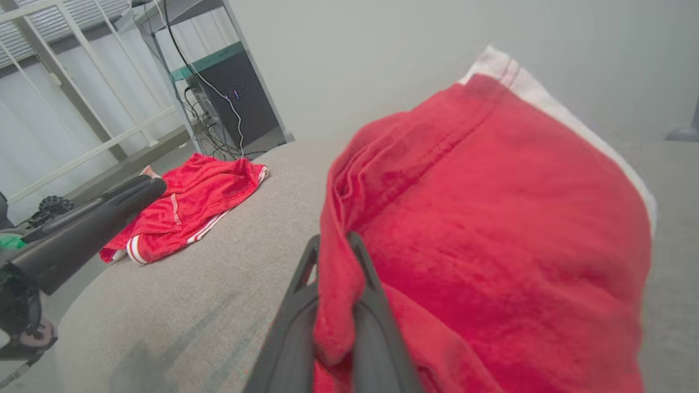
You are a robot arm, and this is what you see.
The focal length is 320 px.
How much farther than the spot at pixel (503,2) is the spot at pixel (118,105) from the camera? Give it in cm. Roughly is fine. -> The spot at pixel (118,105) sits 157 cm further back.
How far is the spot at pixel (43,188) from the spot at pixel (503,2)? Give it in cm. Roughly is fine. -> About 230 cm, straight-line.
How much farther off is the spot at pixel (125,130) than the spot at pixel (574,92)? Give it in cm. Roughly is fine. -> By about 165 cm.
